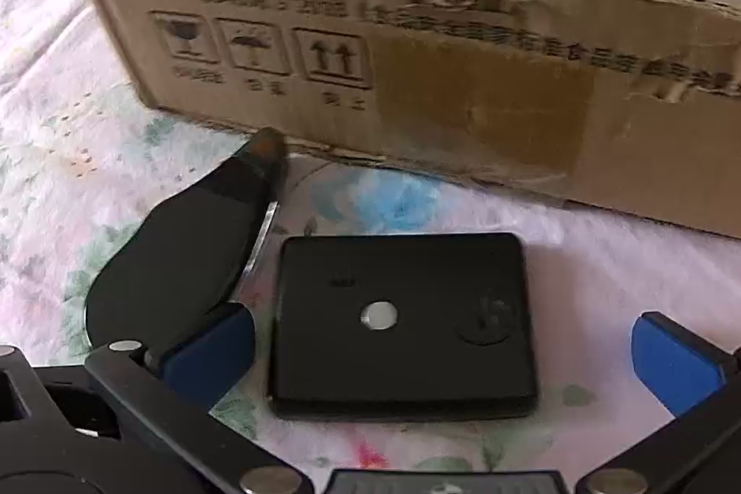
Input: Which vertical direction in the frame gets the cardboard box near (545, 102) over to the flat black case near (403, 322)? Format: JSON
Output: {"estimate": "down"}
Input: Where is the cardboard box near (545, 102) relative to the flat black case near (403, 322) in the image, left or right? Format: JSON
Output: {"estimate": "right"}
Input: Estimate the width of the flat black case near (403, 322): is it below 5 inches? Format: JSON
Output: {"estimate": true}
